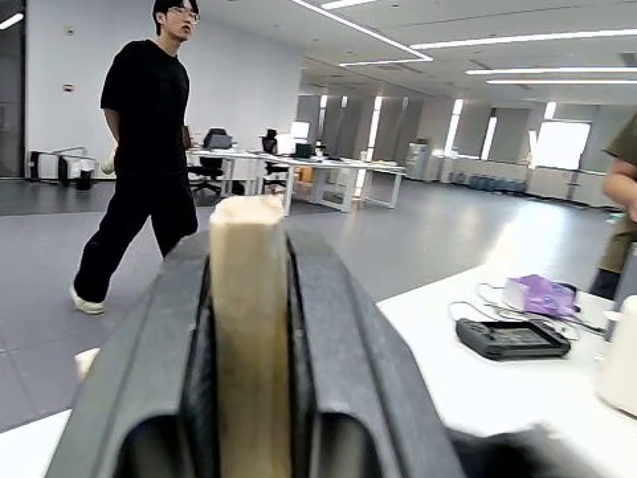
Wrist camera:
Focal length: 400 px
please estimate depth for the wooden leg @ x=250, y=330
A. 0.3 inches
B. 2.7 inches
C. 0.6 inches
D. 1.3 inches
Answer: B.
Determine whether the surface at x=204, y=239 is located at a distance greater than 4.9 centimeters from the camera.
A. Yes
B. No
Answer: A.
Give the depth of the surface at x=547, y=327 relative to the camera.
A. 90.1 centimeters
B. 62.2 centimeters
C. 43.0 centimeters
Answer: A.
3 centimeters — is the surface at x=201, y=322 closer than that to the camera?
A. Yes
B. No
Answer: B.
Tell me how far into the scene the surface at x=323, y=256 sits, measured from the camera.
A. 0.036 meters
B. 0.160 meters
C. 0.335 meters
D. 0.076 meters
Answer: D.
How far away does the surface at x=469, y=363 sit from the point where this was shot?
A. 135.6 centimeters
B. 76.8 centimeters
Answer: B.
